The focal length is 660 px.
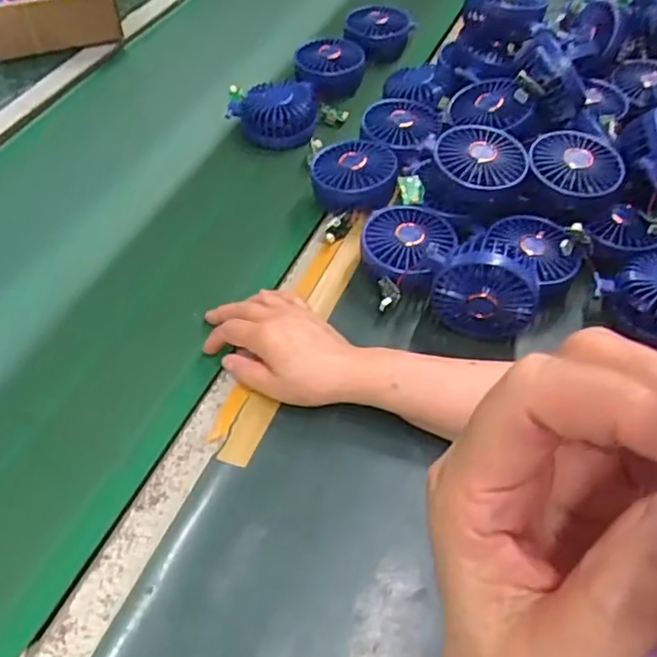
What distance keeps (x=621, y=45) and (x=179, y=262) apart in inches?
22.93

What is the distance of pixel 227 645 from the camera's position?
435 millimetres

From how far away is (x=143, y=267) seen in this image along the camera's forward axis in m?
0.660

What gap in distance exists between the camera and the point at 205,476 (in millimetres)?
501

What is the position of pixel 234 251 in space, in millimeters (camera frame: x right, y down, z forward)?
(-98, -82, 696)

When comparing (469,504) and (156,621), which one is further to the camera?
(156,621)

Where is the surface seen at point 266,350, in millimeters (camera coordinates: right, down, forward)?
(-50, 18, 532)

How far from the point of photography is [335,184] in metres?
0.653

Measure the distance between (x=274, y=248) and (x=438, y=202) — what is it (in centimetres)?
18.4

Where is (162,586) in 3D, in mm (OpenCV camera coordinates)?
(-113, 174, 448)

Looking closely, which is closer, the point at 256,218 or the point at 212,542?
the point at 212,542

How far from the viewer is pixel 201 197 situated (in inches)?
27.34

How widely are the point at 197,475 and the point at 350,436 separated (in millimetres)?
122

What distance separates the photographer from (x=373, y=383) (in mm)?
511

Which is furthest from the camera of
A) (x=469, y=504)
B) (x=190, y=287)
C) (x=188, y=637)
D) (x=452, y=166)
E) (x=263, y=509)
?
(x=190, y=287)

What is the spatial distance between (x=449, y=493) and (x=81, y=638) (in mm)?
355

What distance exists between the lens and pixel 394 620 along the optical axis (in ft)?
1.485

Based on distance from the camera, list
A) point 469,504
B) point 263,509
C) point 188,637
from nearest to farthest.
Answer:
point 469,504 < point 188,637 < point 263,509

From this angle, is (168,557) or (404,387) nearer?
(168,557)

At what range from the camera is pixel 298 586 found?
463mm

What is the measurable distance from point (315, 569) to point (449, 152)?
38.6 centimetres

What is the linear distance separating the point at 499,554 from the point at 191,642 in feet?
1.063

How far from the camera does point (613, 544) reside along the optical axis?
0.500ft
